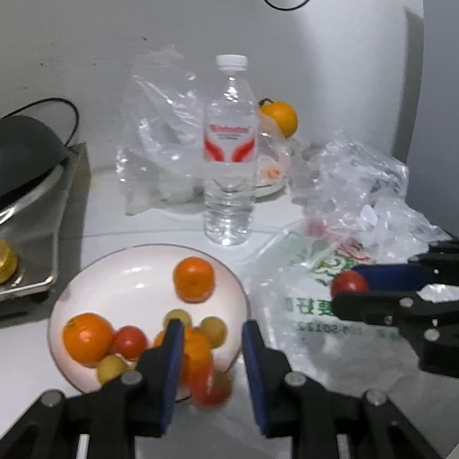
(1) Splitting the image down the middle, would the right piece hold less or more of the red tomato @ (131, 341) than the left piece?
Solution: Less.
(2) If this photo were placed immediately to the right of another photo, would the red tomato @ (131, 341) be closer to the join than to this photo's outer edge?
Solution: Yes.
